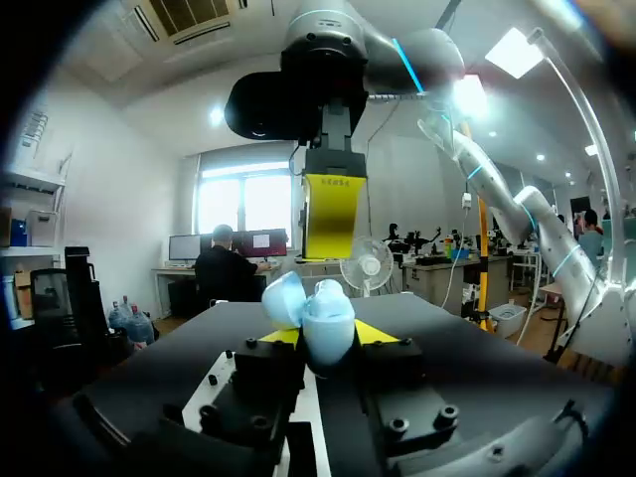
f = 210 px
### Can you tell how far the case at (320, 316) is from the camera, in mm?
83 millimetres

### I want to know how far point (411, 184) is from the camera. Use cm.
274.9 centimetres

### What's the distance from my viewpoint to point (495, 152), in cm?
237.8 centimetres

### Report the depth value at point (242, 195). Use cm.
283.1 centimetres

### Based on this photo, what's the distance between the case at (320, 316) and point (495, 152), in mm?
3920 millimetres

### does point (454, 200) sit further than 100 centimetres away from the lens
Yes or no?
Yes

